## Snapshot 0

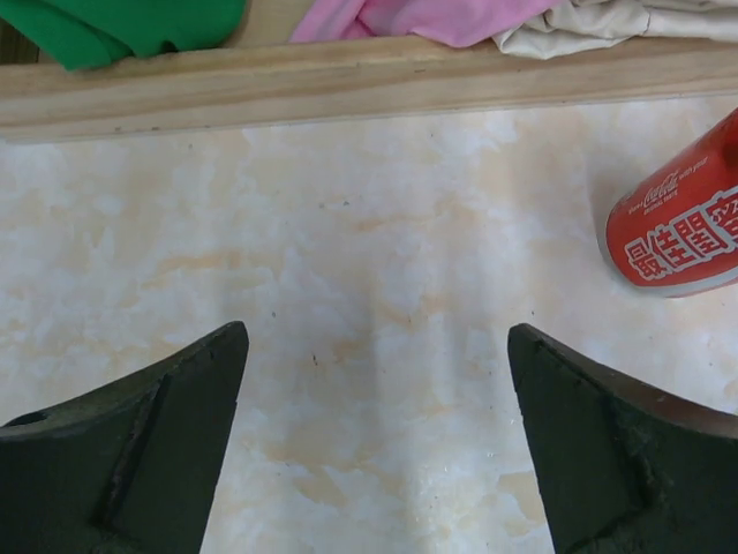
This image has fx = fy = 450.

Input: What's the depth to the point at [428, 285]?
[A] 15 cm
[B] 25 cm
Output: [B]
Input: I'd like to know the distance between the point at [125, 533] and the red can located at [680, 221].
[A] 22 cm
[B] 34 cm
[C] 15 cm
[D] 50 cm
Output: [A]
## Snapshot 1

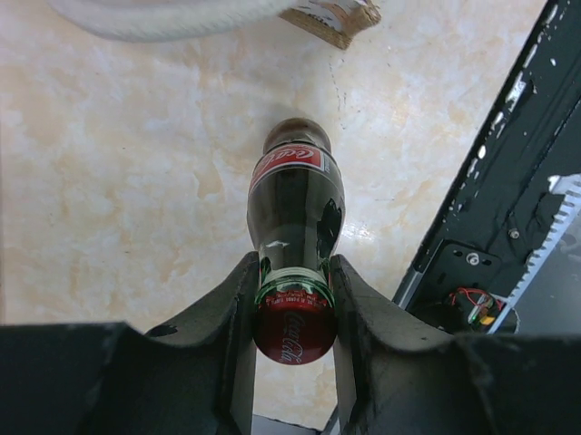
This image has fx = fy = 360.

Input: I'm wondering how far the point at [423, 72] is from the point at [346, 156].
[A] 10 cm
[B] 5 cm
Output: [A]
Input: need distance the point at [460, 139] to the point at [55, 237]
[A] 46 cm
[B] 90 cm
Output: [A]
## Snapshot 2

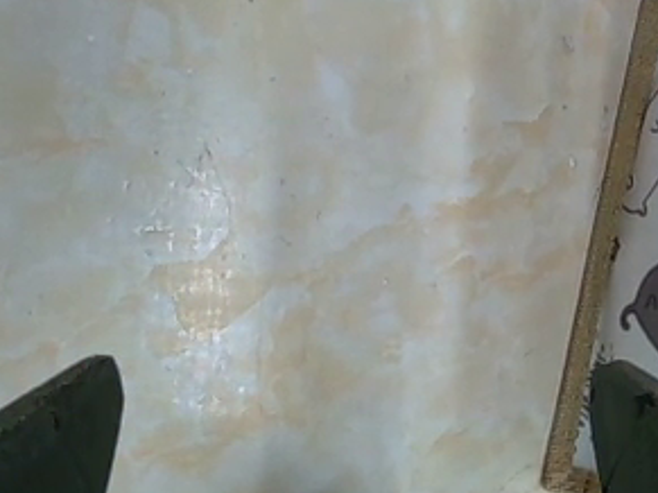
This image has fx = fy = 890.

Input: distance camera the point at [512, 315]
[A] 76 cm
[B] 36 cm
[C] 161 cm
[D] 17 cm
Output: [B]
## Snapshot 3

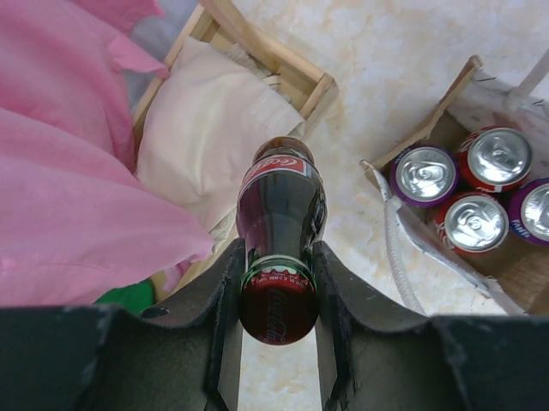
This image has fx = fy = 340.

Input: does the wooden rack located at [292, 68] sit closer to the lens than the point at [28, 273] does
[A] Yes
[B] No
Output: [B]
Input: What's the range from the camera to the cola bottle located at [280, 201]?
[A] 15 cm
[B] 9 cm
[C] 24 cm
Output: [A]
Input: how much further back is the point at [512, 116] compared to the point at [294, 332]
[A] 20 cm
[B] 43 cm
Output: [A]
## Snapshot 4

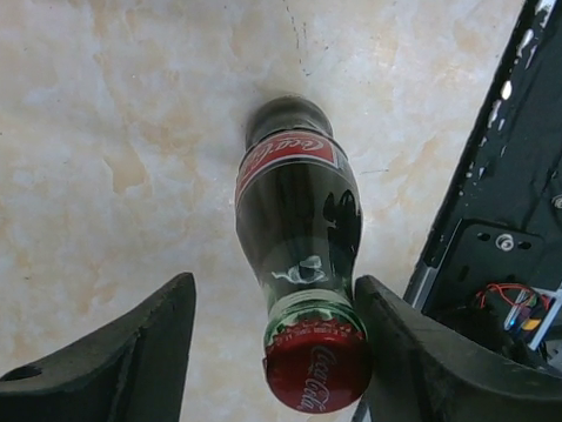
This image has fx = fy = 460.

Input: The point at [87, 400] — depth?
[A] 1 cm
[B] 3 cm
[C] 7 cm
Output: [C]
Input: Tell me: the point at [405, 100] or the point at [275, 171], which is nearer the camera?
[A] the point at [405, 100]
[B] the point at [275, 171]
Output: [B]
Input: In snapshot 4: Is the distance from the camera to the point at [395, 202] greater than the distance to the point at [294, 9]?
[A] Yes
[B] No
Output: [A]
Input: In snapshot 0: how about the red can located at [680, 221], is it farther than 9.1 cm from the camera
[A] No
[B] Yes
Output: [B]
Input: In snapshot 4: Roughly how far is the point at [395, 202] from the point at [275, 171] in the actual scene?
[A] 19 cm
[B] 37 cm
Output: [A]
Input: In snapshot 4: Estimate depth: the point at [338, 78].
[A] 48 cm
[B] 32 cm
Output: [B]
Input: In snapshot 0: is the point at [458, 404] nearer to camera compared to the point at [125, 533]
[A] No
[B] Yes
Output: [A]
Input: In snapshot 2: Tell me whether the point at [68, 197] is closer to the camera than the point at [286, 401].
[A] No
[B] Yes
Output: [B]
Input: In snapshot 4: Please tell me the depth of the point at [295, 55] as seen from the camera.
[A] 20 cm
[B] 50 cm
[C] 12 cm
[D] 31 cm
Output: [D]
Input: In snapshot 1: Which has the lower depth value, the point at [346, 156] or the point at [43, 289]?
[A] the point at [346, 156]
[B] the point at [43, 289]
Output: [A]
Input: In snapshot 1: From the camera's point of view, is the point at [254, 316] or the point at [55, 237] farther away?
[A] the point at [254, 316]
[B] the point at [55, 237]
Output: [B]
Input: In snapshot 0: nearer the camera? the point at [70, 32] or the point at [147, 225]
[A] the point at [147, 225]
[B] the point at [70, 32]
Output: [B]
